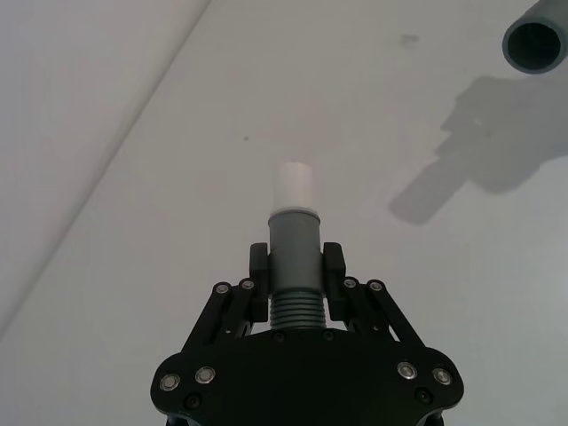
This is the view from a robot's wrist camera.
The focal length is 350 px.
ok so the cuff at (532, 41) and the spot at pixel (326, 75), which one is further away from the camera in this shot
The spot at pixel (326, 75).

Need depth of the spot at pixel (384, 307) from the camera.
5.3 inches.

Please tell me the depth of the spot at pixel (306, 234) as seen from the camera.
6.3 inches.

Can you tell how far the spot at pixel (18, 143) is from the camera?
12.6 inches.

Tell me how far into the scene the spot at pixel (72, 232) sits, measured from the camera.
13.7 inches.

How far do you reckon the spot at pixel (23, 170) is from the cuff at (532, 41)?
17.0 inches.

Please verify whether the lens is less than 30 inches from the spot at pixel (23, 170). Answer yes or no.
Yes.

